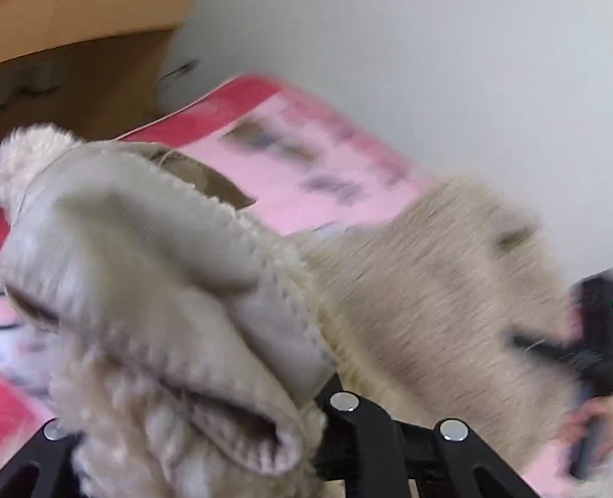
What's the spatial distance between the point at 233,361 and the point at 518,60 in centimetres? Answer in a sentence.
Answer:
Taking depth into account, the point at 233,361 and the point at 518,60 are 130.6 cm apart.
What's the as-the-crow-flies distance from the point at 57,274 to the point at 286,35 in centimetres? Answer in a sentence.
Answer:
In the real scene, the point at 57,274 and the point at 286,35 are separated by 125.9 cm, point to point.
What's the depth of the point at 266,202 in this frame in centimetres? Answer in a sentence.
Answer:
From the viewpoint of this photo, the point at 266,202 is 63.3 cm away.
Given the point at 331,68 and the point at 57,274, return the one farther from the camera. Answer in a sentence.
Answer:
Comparing how far the point at 331,68 and the point at 57,274 are from the camera, the farther is the point at 331,68.
